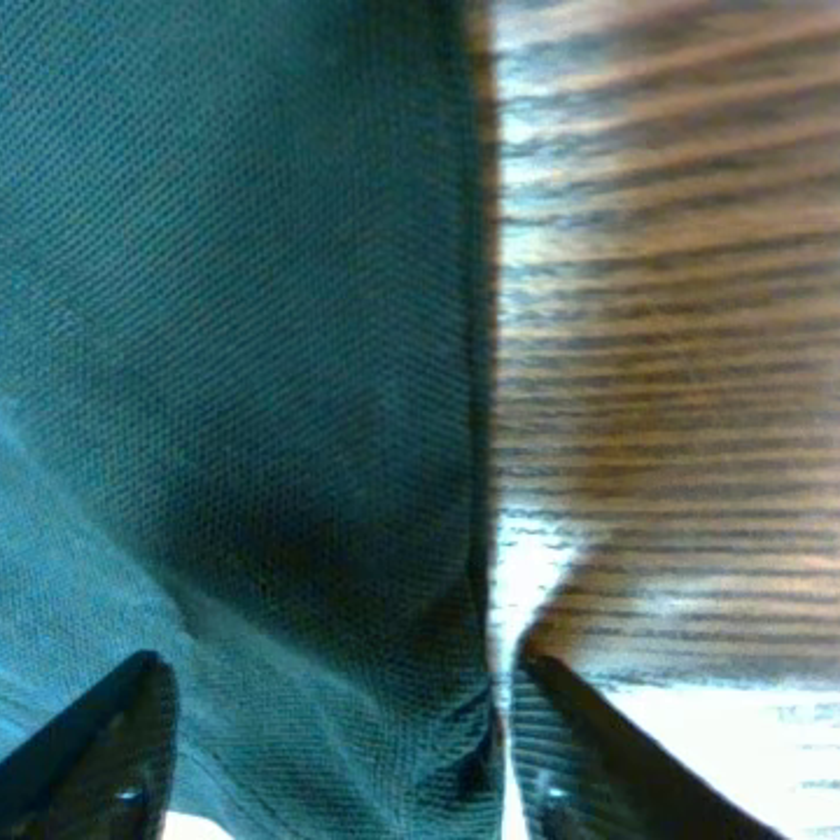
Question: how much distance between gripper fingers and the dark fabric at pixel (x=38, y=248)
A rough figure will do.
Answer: Approx. 64 mm.

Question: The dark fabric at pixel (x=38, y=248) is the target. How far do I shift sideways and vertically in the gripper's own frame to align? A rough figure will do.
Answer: Left by 34 mm and up by 53 mm.

